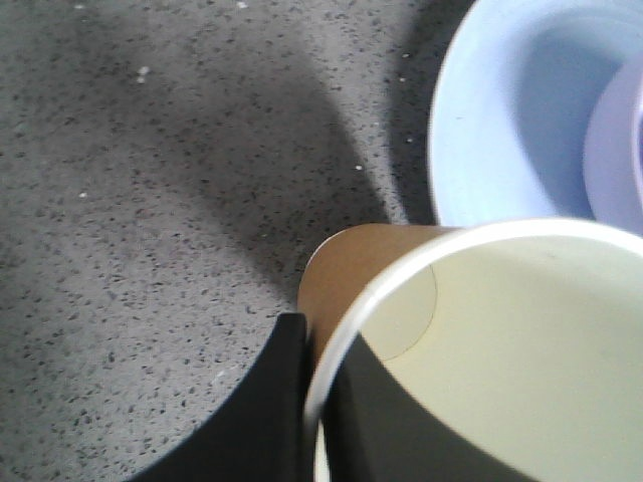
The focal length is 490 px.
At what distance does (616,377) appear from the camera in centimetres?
11.9

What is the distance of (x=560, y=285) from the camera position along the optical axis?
5.13 inches

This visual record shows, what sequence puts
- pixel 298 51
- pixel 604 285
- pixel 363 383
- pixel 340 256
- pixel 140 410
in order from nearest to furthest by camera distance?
pixel 363 383 → pixel 604 285 → pixel 340 256 → pixel 140 410 → pixel 298 51

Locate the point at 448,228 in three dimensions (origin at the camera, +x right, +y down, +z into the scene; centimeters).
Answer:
(2.8, 0.2, 10.0)

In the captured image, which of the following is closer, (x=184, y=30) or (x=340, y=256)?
(x=340, y=256)

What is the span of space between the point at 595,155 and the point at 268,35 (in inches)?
6.14

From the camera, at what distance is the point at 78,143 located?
20.8 cm

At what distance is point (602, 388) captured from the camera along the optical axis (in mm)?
122

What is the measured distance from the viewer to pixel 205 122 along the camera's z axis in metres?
0.217

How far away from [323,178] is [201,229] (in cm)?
5.8

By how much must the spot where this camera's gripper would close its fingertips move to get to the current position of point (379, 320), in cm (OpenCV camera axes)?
(2.7, 1.1, 8.0)

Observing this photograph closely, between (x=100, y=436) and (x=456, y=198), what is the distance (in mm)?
180

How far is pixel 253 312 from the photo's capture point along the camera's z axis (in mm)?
215

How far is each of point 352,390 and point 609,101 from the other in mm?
205

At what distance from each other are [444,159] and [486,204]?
2.8 centimetres

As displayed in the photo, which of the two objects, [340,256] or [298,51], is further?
[298,51]

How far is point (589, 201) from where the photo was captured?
0.231 m

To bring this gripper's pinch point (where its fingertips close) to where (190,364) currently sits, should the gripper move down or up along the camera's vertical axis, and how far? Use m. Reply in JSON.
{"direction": "down", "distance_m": 0.031}

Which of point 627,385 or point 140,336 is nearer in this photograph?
point 627,385

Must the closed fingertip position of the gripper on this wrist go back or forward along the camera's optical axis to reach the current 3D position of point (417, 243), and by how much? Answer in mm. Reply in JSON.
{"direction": "back", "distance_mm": 26}

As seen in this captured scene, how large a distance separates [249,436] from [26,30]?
20.8cm

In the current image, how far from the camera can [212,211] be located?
8.48 inches

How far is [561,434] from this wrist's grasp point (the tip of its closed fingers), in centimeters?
6.9

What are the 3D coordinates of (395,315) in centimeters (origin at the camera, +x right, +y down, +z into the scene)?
(3.4, 3.9, 20.1)

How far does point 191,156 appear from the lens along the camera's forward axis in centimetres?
21.5

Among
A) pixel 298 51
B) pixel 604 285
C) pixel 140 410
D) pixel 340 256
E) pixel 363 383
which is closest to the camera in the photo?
pixel 363 383

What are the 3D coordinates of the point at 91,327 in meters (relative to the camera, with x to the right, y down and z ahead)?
(-0.090, 0.044, 0.204)
